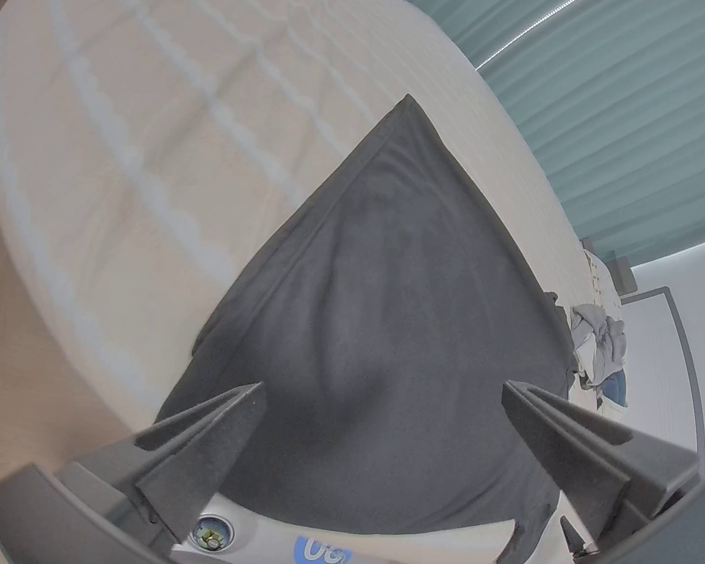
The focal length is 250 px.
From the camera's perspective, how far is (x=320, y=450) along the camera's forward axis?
13.8 centimetres

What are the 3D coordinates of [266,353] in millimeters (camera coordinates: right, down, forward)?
(-48, 39, 136)

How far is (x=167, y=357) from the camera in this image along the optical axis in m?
0.114

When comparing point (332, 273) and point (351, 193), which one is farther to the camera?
point (351, 193)

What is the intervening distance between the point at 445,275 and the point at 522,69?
1528 millimetres

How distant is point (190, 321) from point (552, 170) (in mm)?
1790

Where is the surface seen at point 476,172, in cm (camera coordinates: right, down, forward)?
(21.2, -18.8, 38.0)

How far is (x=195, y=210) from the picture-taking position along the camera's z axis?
0.136 metres

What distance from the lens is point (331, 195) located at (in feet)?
0.622

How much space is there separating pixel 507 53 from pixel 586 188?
0.936 m

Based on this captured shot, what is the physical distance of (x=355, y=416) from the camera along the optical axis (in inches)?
6.11

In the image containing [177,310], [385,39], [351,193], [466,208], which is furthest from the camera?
[385,39]

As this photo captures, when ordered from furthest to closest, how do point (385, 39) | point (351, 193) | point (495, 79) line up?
point (495, 79), point (385, 39), point (351, 193)

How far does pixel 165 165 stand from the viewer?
128mm

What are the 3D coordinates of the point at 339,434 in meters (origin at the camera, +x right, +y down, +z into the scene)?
(-0.010, 0.096, 0.146)

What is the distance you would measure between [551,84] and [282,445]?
1.733m

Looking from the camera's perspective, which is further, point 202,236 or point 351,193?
point 351,193

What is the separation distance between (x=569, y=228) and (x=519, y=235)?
0.903 m

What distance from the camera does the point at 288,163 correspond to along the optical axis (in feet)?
0.588

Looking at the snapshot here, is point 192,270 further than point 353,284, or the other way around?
point 353,284

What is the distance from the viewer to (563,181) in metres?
1.160

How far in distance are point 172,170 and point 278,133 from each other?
0.087 meters

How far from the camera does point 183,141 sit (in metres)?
0.136
